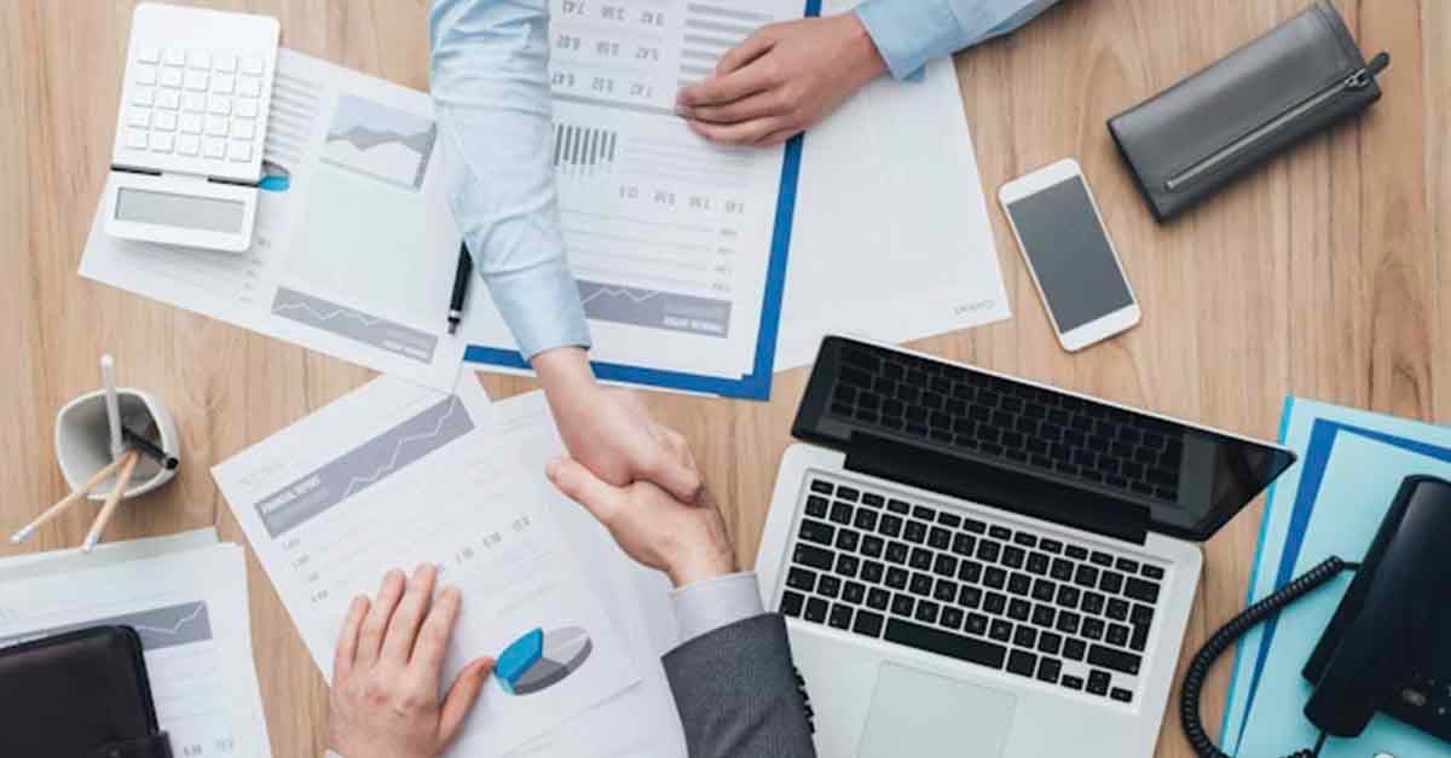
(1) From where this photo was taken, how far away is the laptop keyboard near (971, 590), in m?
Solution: 1.504m
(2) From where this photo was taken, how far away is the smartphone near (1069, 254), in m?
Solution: 1.554m
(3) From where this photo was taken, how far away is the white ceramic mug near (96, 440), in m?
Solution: 1.515m
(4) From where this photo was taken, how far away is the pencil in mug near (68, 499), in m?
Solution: 1.480m
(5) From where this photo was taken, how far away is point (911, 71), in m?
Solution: 1.563m
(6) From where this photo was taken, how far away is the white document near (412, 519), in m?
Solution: 1.549m
